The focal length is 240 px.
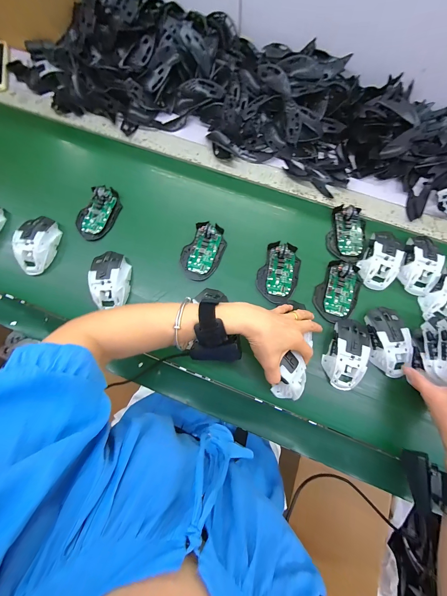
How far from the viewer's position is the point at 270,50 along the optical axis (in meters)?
0.488

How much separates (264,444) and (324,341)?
23.8 centimetres

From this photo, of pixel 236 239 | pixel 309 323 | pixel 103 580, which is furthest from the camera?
pixel 236 239

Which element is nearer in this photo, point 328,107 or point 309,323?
point 309,323

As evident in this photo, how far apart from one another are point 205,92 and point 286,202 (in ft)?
1.023

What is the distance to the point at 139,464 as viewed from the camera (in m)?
0.213

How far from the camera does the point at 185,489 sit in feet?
0.707

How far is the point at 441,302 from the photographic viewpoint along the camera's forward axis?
0.412 m

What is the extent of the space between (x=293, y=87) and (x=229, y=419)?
2.180ft

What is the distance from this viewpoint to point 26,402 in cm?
18.2

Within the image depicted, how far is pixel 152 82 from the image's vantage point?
0.530 m

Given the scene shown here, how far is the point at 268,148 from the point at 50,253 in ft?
1.635

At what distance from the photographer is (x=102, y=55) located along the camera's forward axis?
1.735ft

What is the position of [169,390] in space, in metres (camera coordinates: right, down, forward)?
(-0.092, 0.157, 0.405)

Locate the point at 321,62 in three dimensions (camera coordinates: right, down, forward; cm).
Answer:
(20.8, -49.9, 50.3)

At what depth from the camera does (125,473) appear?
0.650ft

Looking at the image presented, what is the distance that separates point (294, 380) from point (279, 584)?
0.199 m

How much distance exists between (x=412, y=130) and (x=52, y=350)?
0.740 m

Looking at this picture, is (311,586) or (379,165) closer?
(311,586)

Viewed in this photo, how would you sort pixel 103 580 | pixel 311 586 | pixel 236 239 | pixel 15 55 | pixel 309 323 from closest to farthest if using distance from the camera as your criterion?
1. pixel 103 580
2. pixel 311 586
3. pixel 309 323
4. pixel 236 239
5. pixel 15 55

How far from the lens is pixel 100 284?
16.70 inches

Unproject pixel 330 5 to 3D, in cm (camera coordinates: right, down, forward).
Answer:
(25.4, -69.3, 56.3)
